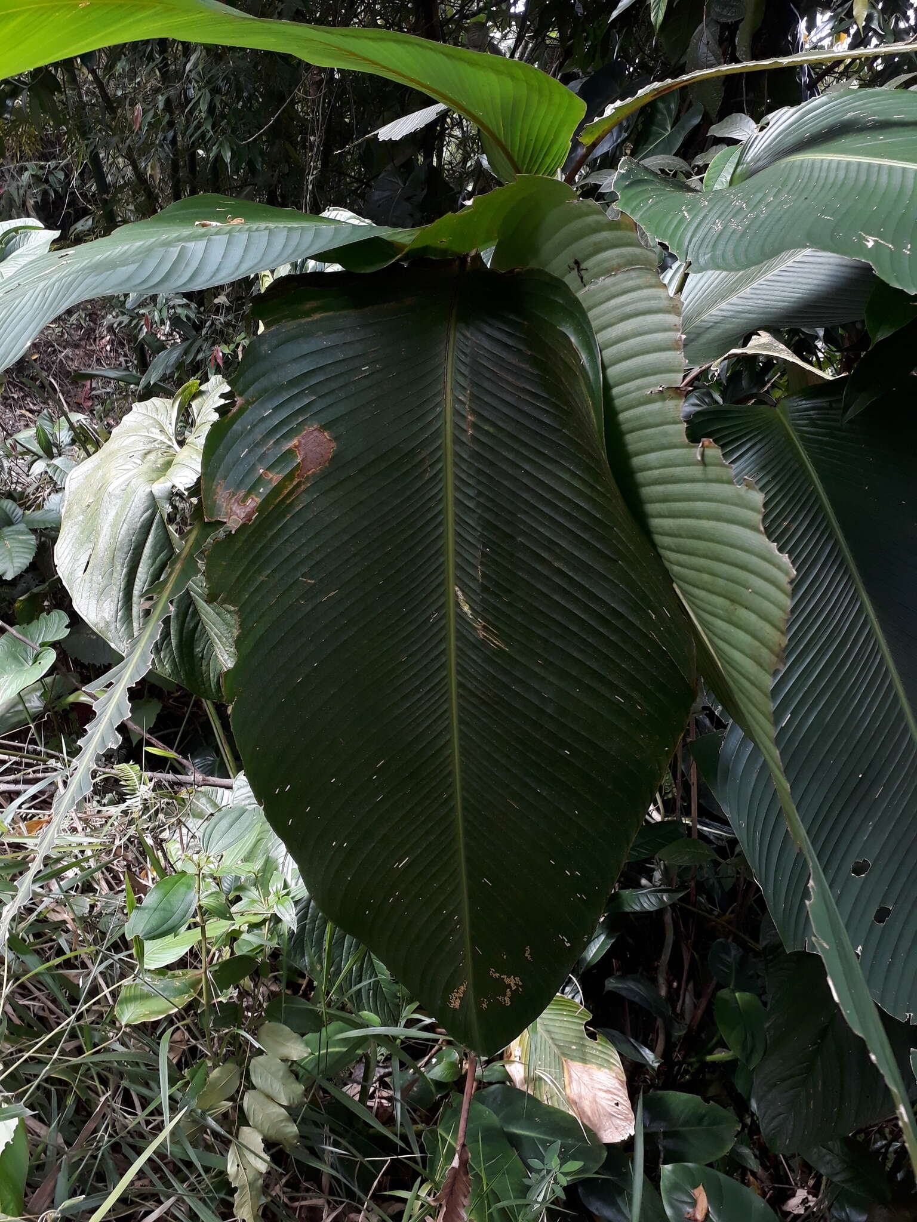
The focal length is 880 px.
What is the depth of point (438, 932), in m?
0.76
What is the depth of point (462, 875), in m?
0.75
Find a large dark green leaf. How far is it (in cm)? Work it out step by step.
Location: (443, 628)
Edges: (388, 274), (504, 1044)
Apparent size = √((504 - 388)² + (1044 - 274)²) = 779 px
Real size ≈ 63.9 cm
Depth = focal length · real size / apparent size = 880 · 63.9 / 779 = 72.2 cm
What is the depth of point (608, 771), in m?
0.73
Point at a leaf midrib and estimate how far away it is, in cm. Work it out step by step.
Location: (449, 635)
Edges: (455, 287), (473, 1027)
Apparent size = √((473 - 455)² + (1027 - 287)²) = 740 px
Real size ≈ 60.8 cm
Depth = focal length · real size / apparent size = 880 · 60.8 / 740 = 72.3 cm
